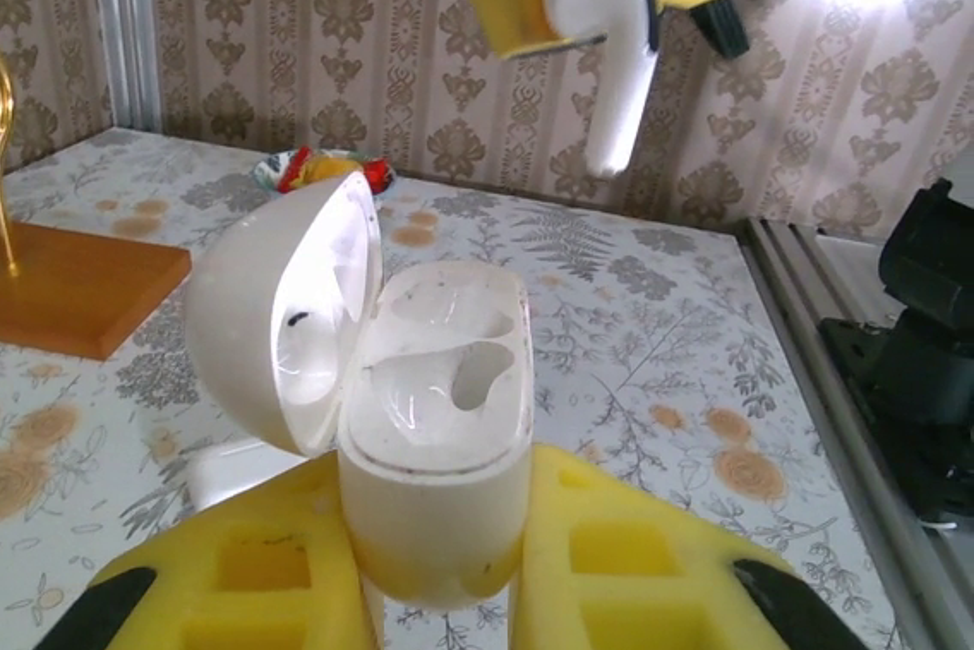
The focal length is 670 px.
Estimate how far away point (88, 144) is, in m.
0.730
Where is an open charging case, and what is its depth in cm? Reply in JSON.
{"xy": [434, 415], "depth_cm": 7.0}
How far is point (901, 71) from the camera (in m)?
0.636
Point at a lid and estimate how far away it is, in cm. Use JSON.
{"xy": [280, 330], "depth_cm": 6.8}
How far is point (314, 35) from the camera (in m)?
0.746
